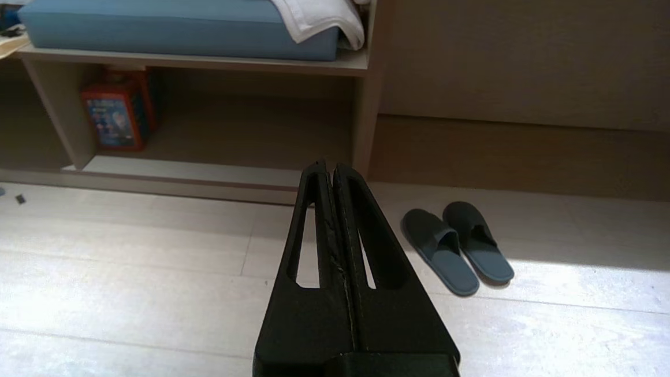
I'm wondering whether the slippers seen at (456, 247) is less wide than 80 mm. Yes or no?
no
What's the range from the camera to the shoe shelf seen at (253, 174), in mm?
About 1071 mm.
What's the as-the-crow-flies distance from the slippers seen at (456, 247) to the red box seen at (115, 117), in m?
Roughly 0.998 m in a straight line.
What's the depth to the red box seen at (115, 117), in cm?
106.6 cm from the camera.
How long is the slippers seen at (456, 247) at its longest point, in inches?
10.3 in or so.
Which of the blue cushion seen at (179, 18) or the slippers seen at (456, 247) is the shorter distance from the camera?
The blue cushion is nearer.
